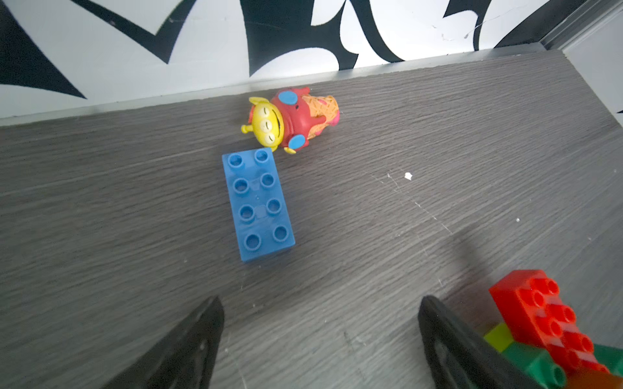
What's the forward offset of the blue brick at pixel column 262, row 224 from the fingertips along the tool axis (cm)? Spell it out.
=> Four centimetres
Please say if the blue brick is on the left or right of the tool.
=> Left
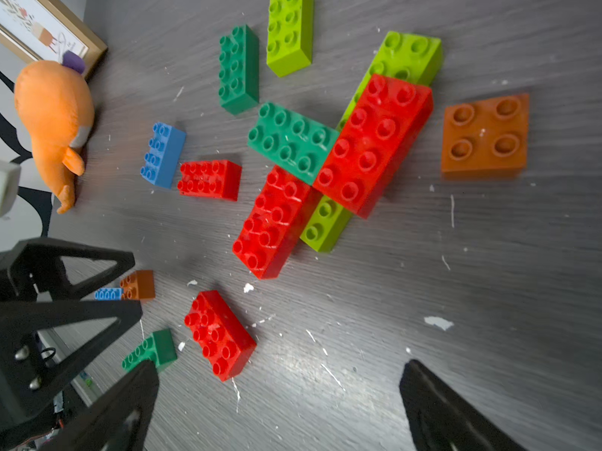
What's the forward offset of the lime bottom brick at pixel column 330, row 218 from the fingertips along the tool axis (cm)? Spell it out.
=> Eight centimetres
Please say if the square orange brick at pixel column 486, row 126 is on the left or right of the tool.
=> Right
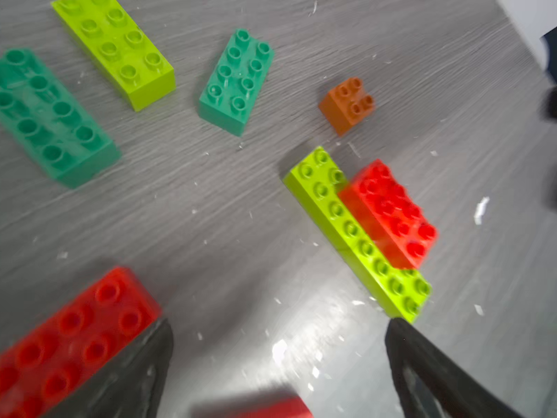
What's the forward offset of the lime studded brick at pixel column 399, row 289 from the fingertips along the tool axis (cm)? Spell it out.
=> Five centimetres
Please say if the lime studded brick at pixel column 399, row 289 is on the left or right of the tool.
=> Right
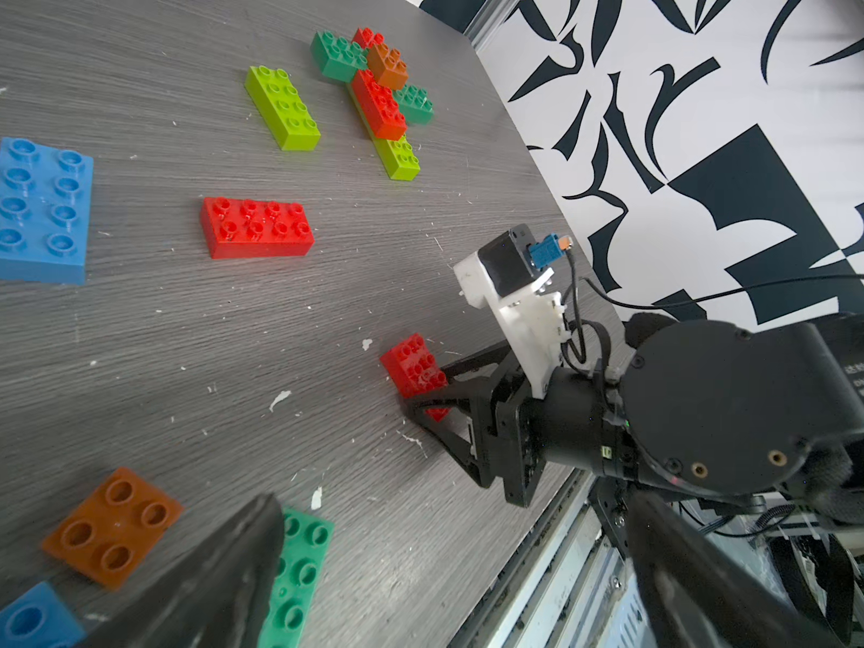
What's the forward offset of the green brick at pixel column 267, row 84 from the fingertips along the tool axis (cm)? Spell it out.
=> Twenty-nine centimetres
Please say if the green brick at pixel column 267, row 84 is on the left or right of the tool.
=> Left
